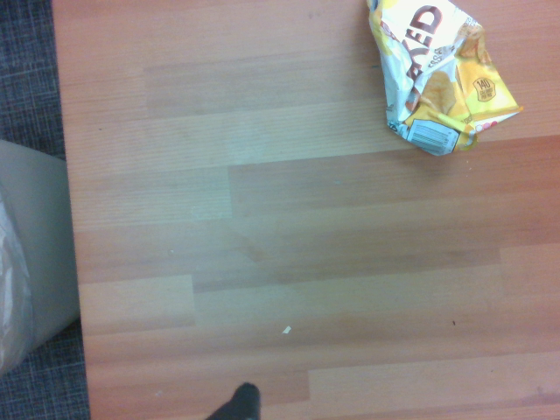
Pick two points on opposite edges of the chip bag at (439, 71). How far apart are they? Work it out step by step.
Physical size ~ 8.9 cm
Endpoints: (384, 81), (492, 62)
Size in pixels = sqrt((492 - 384)**2 + (81 - 62)**2) = 110 px
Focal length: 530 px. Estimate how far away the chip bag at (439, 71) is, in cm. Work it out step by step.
Distance = focal length * physical size / size in pixels = 530 * 8.9 / 110 = 42.9 cm
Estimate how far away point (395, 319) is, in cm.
46.3
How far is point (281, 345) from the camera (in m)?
0.466
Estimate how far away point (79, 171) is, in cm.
47.0
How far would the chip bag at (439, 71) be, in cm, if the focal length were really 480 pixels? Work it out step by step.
Distance = focal length * physical size / size in pixels = 480 * 8.9 / 110 = 38.8 cm
